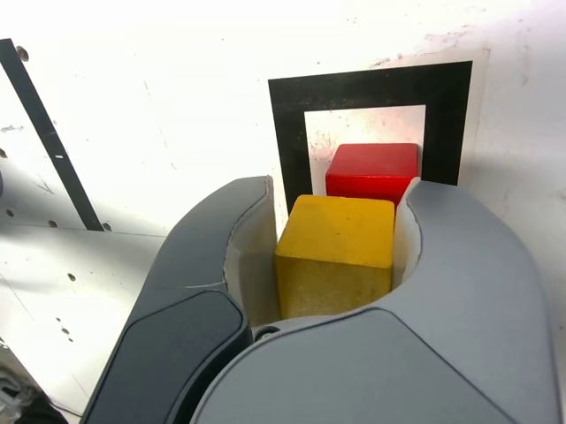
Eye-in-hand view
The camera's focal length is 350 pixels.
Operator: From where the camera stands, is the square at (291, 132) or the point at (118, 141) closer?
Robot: The square at (291, 132), it seems.
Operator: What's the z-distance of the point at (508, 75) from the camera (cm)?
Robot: 15.1 cm or so.
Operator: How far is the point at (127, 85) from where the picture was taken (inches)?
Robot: It's roughly 8.4 in from the lens.
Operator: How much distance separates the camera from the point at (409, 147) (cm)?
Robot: Maybe 17.5 cm.
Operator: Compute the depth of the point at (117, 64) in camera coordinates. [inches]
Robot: Somewhere near 8.2 in.
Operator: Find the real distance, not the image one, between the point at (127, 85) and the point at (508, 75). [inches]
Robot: Straight line: 8.1 in.
